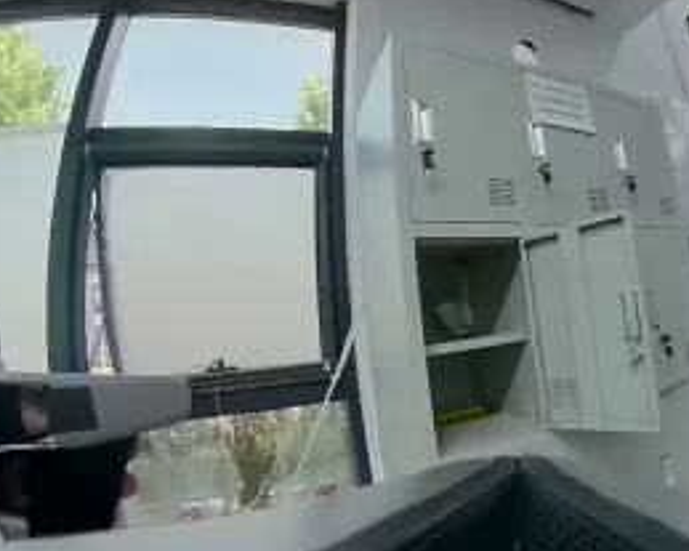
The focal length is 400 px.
How far do you reckon the spot at x=426, y=456 is from the door located at x=594, y=328? No need to be exact. Don't use digits. forty centimetres
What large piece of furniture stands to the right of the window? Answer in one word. Lockers
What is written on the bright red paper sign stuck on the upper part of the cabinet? The sign is white, not red, and its writing is too blurry to read.
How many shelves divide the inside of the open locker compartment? There is one shelf inside it.
What's the distance between the spot at x=301, y=336 and the spot at x=347, y=145? No need to be exact. Don't use digits. seventy-one centimetres
Q: distance between the spot at x=381, y=227 and the spot at x=613, y=267? No need to be exact. Don't use digits. fifty centimetres
Compute the depth of the door located at x=594, y=328 in camera coordinates. No need to be exact. Don't use digits. sixty-five centimetres
